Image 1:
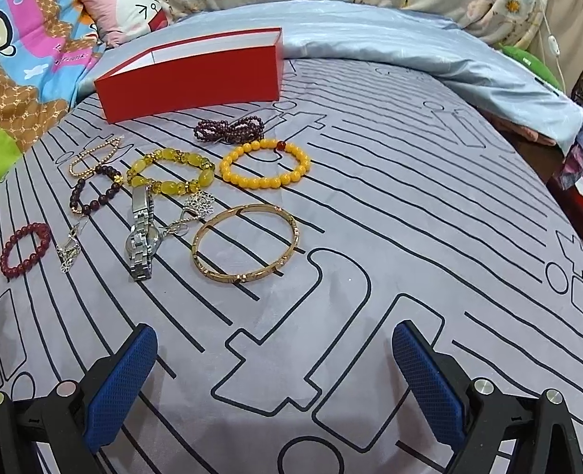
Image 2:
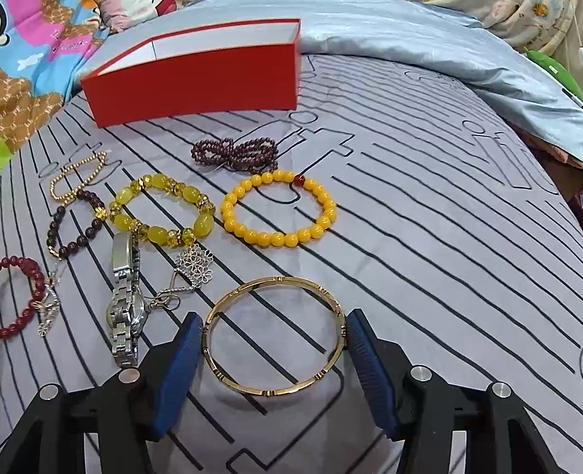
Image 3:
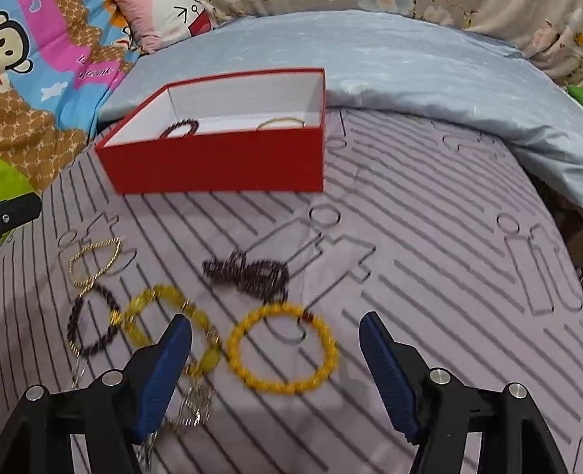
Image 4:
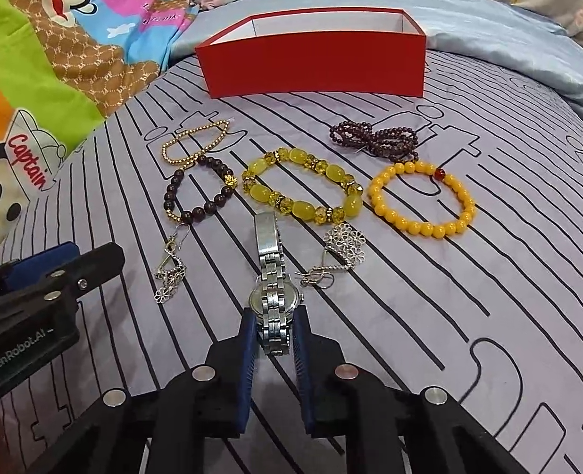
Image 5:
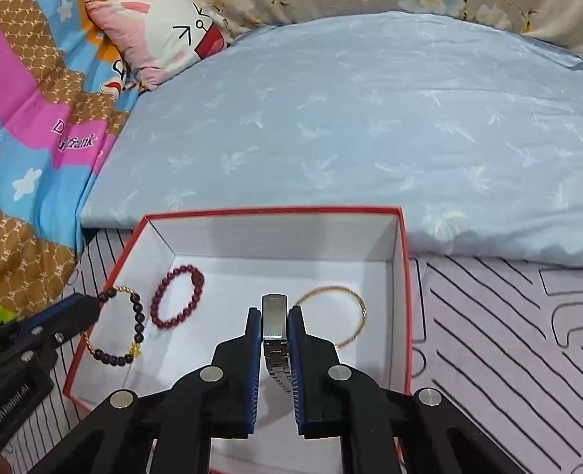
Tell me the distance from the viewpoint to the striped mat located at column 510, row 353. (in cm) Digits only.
16.4
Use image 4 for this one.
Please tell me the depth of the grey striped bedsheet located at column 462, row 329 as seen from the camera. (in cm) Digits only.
11.4
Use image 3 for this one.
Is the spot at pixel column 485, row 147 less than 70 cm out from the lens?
Yes
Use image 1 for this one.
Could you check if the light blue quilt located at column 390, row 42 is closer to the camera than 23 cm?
No
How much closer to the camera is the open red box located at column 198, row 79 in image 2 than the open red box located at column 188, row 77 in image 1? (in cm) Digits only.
4.2
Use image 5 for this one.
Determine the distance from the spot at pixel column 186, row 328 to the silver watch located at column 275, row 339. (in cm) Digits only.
16.2
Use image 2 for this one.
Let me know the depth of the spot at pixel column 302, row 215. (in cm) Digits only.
17.0
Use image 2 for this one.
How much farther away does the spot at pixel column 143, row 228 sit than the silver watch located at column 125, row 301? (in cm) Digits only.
3.3
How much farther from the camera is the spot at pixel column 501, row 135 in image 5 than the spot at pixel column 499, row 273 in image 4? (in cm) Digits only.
15.2
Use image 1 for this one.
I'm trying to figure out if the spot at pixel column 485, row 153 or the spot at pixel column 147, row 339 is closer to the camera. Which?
spot at pixel column 147, row 339
